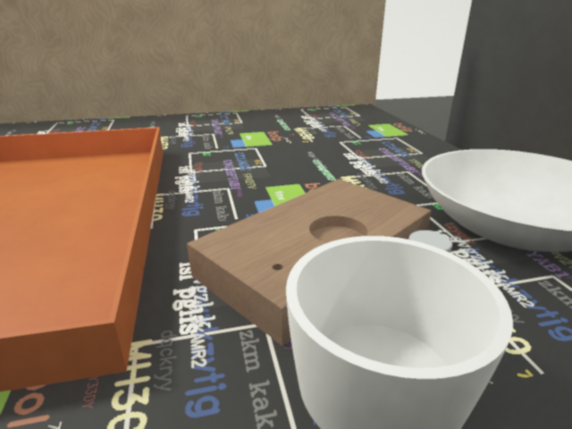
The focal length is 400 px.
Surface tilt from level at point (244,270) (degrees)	0°
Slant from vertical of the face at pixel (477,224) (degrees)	38°
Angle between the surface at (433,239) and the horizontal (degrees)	0°
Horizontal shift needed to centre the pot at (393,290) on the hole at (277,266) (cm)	9.0 cm
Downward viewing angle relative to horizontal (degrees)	27°
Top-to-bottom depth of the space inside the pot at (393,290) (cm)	5.9 cm
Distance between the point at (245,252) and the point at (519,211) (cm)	29.1 cm
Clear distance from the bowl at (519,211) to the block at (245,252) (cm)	1.2 cm
